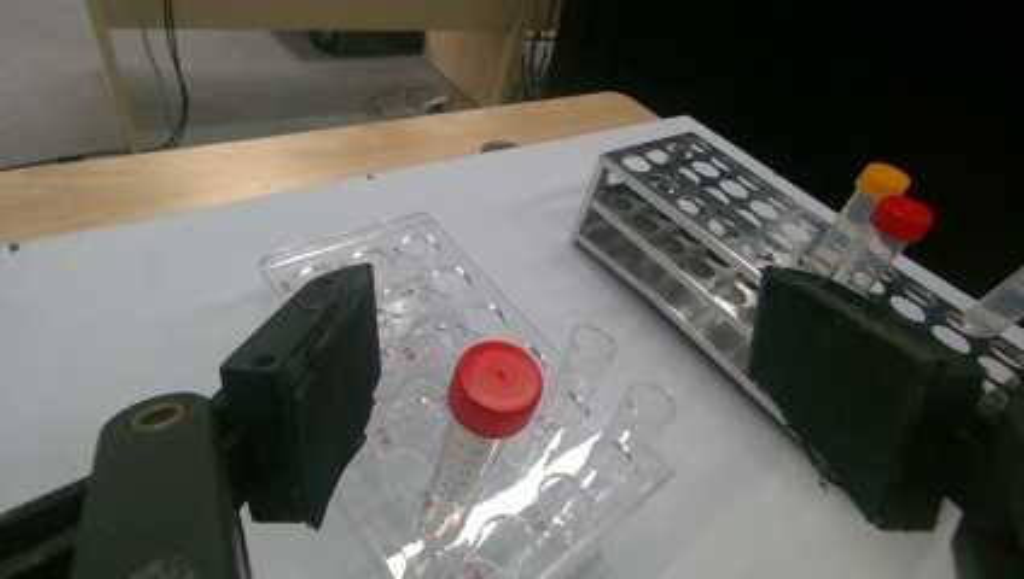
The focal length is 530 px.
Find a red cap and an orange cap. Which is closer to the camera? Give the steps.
Red cap: pixel (496, 387), depth ≈ 11.8 cm
Orange cap: pixel (882, 182), depth ≈ 25.9 cm
Comparison: 11.8 < 25.9
Answer: red cap
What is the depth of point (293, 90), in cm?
182.3
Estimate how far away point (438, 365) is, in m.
0.189
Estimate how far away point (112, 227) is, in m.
0.292
